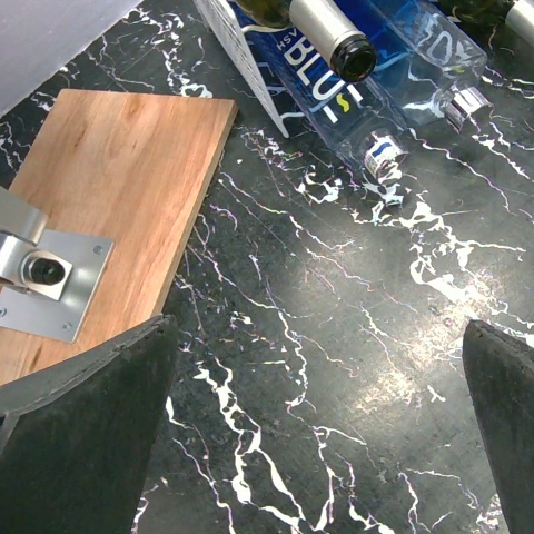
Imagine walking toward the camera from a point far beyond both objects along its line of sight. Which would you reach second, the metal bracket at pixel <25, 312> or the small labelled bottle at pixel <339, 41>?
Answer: the small labelled bottle
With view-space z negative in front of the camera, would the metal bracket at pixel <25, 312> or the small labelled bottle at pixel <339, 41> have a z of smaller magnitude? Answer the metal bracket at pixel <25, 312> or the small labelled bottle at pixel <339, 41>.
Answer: the small labelled bottle
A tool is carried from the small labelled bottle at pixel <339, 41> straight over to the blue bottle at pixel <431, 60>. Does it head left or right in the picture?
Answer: right
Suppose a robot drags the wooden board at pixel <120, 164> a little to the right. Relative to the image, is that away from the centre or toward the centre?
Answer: toward the centre
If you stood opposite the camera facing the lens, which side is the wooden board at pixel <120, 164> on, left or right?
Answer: right
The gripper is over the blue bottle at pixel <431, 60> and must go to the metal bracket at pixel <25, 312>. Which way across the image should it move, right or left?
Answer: left
